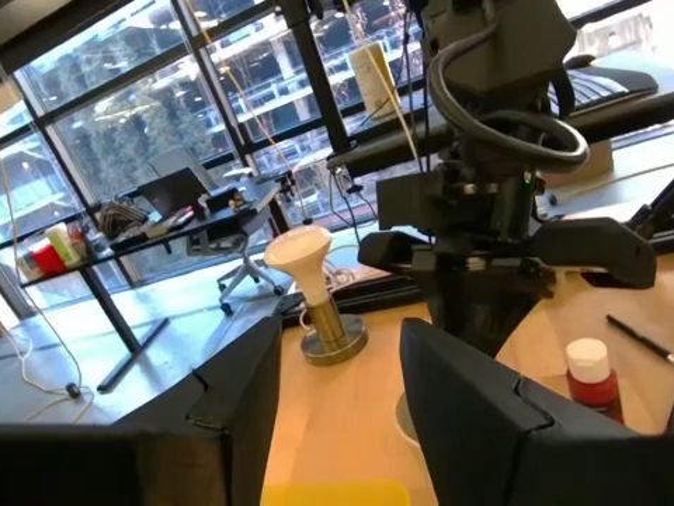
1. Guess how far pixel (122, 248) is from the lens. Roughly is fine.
2.2 meters
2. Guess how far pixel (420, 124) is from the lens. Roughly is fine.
1.1 meters
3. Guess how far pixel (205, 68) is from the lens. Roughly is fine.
3.3 meters
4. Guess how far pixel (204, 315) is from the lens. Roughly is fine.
3.1 meters
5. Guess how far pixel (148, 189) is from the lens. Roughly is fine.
2.5 meters
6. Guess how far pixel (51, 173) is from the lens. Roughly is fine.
3.8 meters
